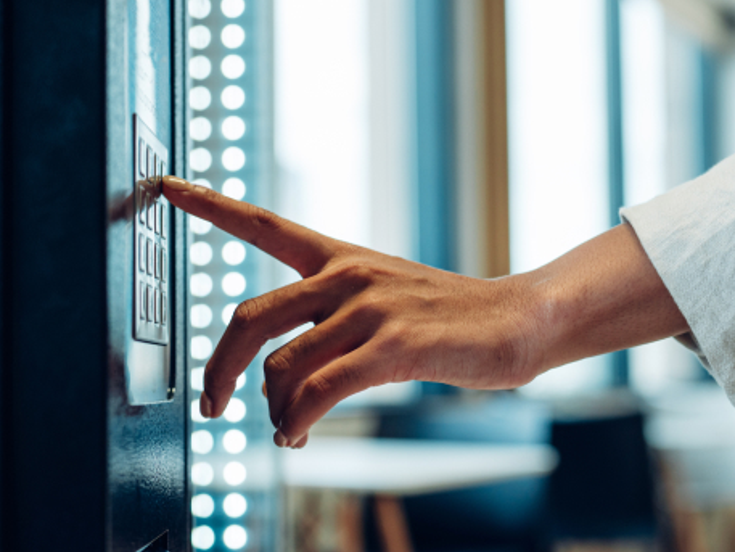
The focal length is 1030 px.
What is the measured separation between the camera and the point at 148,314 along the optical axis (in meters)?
0.49

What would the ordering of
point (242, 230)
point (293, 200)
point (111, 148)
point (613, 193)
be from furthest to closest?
1. point (613, 193)
2. point (293, 200)
3. point (242, 230)
4. point (111, 148)

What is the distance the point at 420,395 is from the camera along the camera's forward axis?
3858 mm

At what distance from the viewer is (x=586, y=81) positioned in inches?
213

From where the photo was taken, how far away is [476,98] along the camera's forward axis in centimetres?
415

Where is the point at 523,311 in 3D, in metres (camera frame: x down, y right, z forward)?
(0.02, 0.08, 0.55)

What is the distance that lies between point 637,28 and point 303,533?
4.26m

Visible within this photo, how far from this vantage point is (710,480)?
427cm

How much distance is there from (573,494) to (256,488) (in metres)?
1.96

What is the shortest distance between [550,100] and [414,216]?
52.4 inches

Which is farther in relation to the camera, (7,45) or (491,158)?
(491,158)

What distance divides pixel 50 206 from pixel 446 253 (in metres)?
3.71

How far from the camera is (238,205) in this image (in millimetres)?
546

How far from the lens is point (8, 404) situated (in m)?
0.42

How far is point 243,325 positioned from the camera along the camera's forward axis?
20.7 inches

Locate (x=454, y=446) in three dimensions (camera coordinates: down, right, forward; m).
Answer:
(0.50, 0.25, 3.02)

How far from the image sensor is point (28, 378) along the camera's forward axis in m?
0.42

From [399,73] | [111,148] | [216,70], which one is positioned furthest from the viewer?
[399,73]

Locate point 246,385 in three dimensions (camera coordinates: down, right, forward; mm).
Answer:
(165, -182, 1551)

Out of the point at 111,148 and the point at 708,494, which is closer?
the point at 111,148

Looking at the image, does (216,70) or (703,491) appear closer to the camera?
(216,70)

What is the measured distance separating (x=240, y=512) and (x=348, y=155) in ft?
8.04

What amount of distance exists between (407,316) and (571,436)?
113 inches
